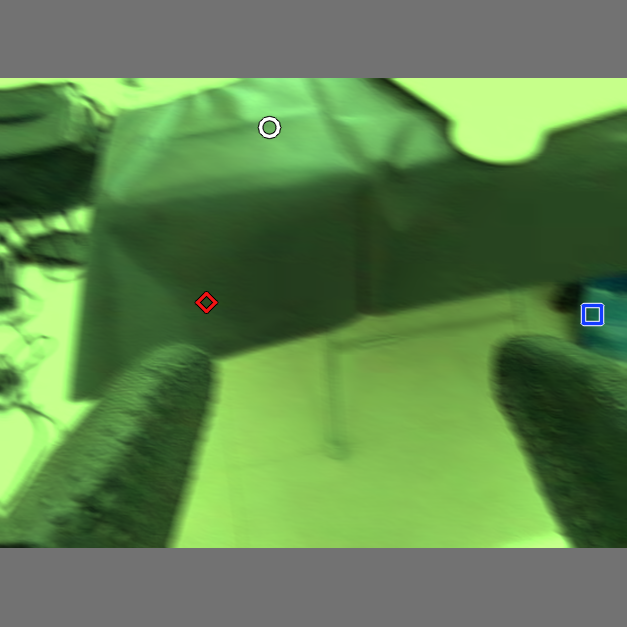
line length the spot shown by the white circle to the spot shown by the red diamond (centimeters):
13.6
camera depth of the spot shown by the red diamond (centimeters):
29.5
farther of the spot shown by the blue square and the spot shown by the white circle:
spot shown by the blue square
